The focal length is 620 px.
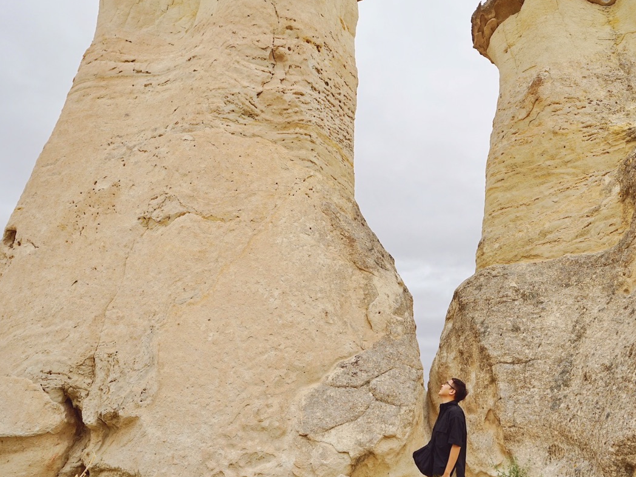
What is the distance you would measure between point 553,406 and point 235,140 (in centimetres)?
499

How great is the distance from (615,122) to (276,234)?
17.9 ft

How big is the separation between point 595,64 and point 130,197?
7.47 m

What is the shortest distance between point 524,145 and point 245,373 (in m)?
5.97

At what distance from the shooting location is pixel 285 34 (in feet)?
29.3

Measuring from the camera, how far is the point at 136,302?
7.08 metres

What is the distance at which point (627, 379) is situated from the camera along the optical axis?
5.59 m

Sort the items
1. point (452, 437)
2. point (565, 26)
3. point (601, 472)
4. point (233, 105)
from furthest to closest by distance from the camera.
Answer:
point (565, 26) > point (233, 105) > point (601, 472) > point (452, 437)

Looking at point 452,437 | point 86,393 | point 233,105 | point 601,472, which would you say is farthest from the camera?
point 233,105

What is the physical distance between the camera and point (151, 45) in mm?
9739

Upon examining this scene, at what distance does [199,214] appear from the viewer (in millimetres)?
7494

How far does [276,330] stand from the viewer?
6.79 metres

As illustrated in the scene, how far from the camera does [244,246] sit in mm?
7295

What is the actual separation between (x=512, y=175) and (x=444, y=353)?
10.5 feet

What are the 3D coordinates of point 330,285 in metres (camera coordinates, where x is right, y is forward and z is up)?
(0.16, 7.35, -0.54)

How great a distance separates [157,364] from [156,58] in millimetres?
4993

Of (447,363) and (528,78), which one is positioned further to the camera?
(528,78)

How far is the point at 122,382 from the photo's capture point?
667cm

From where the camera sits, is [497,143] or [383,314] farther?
[497,143]

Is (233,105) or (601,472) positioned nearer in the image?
(601,472)

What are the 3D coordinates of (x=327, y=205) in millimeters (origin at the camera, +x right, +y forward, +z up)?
(136, 8026, 435)

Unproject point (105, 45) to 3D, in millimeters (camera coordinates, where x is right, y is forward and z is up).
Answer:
(-3105, 9684, 2892)

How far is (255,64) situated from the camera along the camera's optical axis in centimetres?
861
